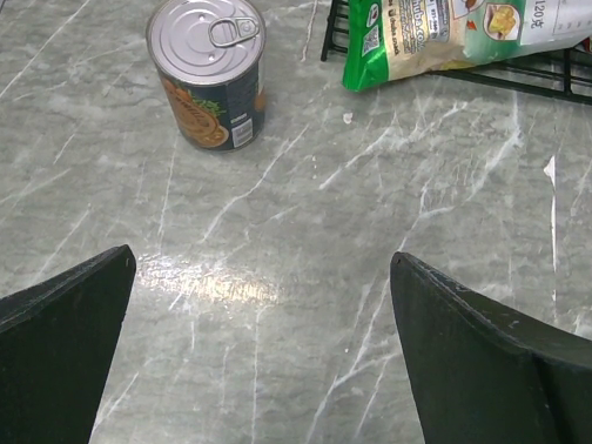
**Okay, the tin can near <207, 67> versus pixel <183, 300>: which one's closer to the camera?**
the tin can near <207, 67>

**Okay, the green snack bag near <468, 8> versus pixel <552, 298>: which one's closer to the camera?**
the green snack bag near <468, 8>

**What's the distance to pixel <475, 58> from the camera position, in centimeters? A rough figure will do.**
around 35 cm

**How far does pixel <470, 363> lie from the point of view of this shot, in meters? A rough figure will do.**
around 0.09 m

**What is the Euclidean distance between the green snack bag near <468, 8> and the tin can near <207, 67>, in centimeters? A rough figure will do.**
around 19 cm

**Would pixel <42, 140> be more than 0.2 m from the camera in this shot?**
yes

